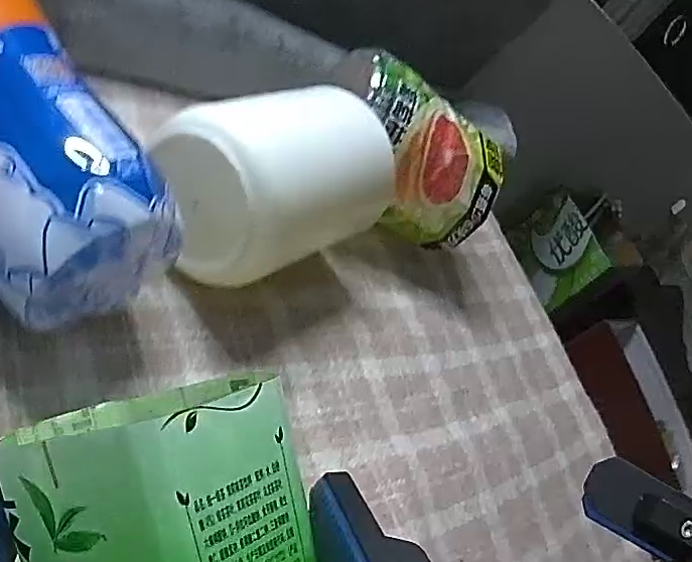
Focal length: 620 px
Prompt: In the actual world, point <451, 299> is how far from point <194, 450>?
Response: Roughly 29.9 centimeters.

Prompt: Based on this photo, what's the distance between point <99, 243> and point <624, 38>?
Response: Roughly 56.4 centimeters.

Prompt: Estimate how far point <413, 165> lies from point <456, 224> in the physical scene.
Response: Roughly 4.8 centimeters.

